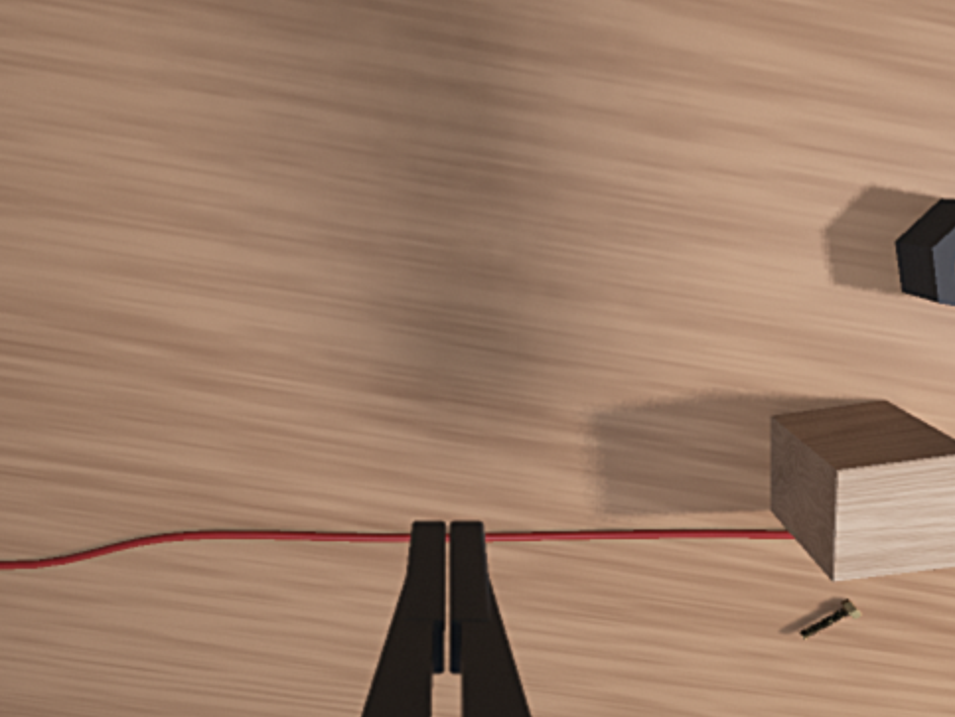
Counting only the direction the gripper points, the bolt at column 833, row 619 is ahead of the jaw tips by 11.3 centimetres.
The distance between the camera and the cube at column 869, row 490 comes out to 21.5 centimetres.
The distance from the fingertips to pixel column 383, row 625 is 18.4 centimetres.
The separation between the fingertips and pixel column 934, row 666 measures 31.6 centimetres.
Pixel column 500, row 338 sits 12.2 centimetres from the gripper's fingertips.
In this image, the bolt at column 833, row 619 sits on the gripper's right.
